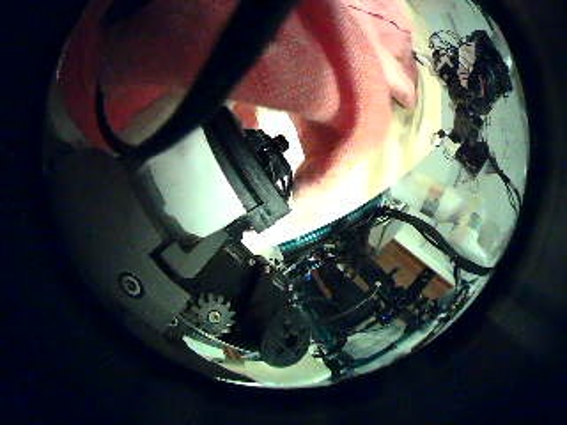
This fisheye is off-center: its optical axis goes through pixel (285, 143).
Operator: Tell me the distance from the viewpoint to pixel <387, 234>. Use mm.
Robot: 793 millimeters
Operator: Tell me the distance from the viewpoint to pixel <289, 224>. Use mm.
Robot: 177 millimeters
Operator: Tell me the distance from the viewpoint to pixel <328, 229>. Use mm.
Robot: 282 millimeters
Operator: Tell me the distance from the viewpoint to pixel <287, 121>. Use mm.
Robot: 143 millimeters
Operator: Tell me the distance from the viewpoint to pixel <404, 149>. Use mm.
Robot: 242 millimeters
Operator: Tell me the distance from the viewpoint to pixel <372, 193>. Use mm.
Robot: 230 millimeters
